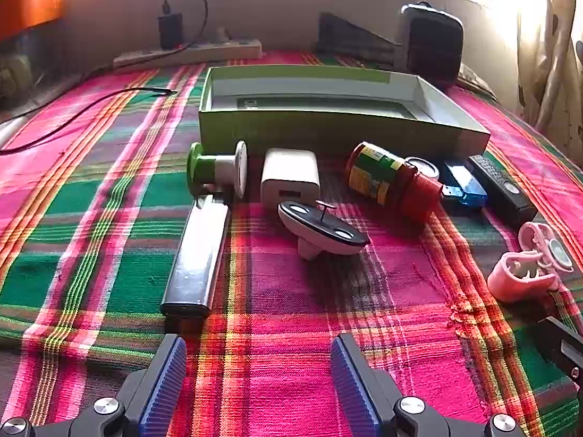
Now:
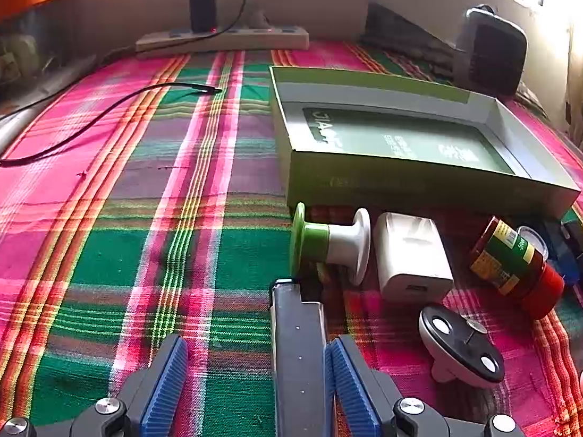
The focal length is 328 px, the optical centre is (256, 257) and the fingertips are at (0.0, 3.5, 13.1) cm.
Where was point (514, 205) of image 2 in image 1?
[413, 147]
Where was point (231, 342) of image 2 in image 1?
[144, 234]
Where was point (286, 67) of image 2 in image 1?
[223, 67]
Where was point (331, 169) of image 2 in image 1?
[230, 124]
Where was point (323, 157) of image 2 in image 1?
[223, 115]
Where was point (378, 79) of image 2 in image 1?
[310, 70]
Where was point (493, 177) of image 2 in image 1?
[384, 120]
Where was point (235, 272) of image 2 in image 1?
[157, 196]
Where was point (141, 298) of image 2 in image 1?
[90, 216]
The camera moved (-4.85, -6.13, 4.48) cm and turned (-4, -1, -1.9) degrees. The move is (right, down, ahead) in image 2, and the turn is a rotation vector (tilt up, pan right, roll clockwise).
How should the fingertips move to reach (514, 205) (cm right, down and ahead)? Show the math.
Same point in image 1: (413, 147)
Lens distortion: too large to triangulate
Depth ≈ 17.3 cm
Right of the camera ≈ 17.7 cm
Down from the camera ≈ -3.6 cm
From the fingertips = (right, down, depth) - fingertips = (17.7, -3.6, 17.3) - (0.0, 3.5, 13.1) = (17.7, -7.1, 4.2) cm
Between the fingers? no
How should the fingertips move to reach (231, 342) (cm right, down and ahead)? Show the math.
Same point in image 1: (144, 234)
Lens distortion: small
Corrected for the turn = (144, 234) rotated by (4, 1, 1.9) degrees = (151, 207)
Disparity in y = 207 - 342 = -135 px
Pixels from centre = 207 - 257 = -50 px
Depth = (focal length · move down - pixels from centre · move ahead) / disparity = (328 · (-6.13) - (-50) · 4.48) / (-135) = (-2010.64 - (-224)) / (-135) = -1786.64 / (-135) = 13.2 cm
Right of the camera = (x - centre x) · depth / focal length = (231 - 256) · 13.2 / 328 = -1.0 cm
Down from the camera = (y - centre y) · depth / focal length = (342 - 257) · 13.2 / 328 = 3.4 cm
From the fingertips = (right, down, depth) - fingertips = (-1.0, 3.4, 13.2) - (0.0, 3.5, 13.1) = (-1.0, -0.1, 0.1) cm
Between the fingers? yes
